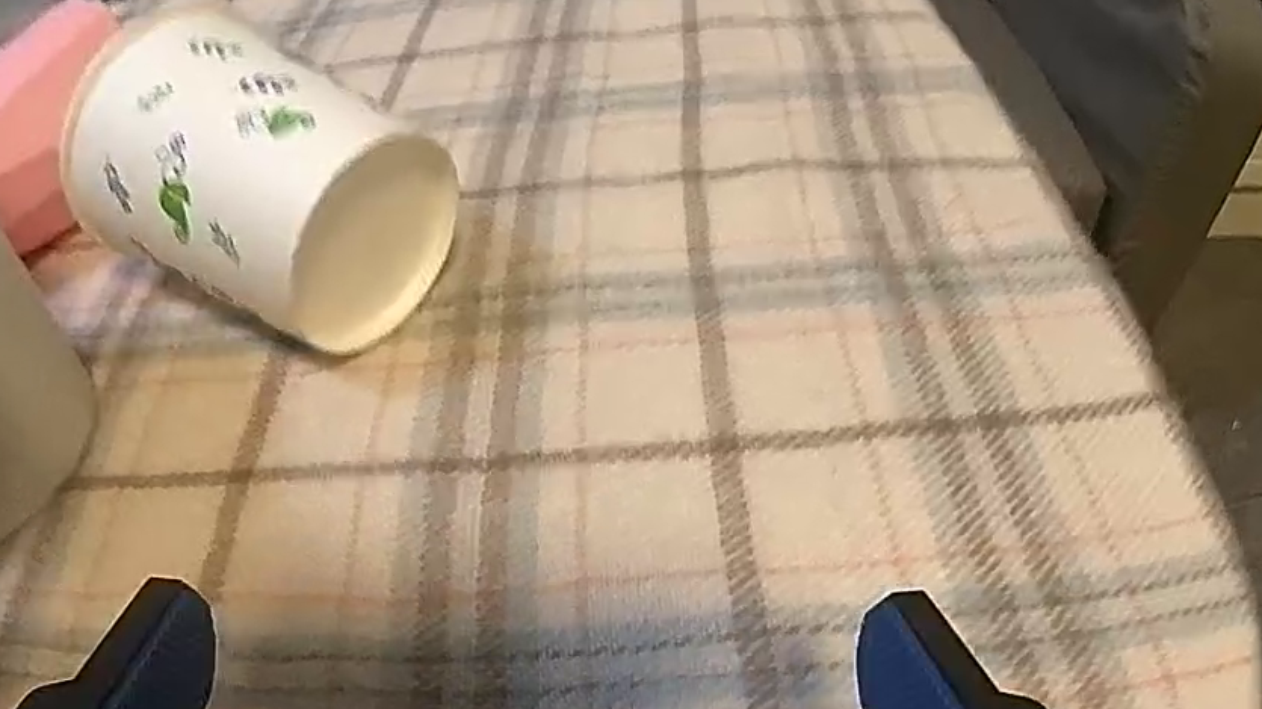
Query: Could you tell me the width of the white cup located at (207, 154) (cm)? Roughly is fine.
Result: 5 centimetres
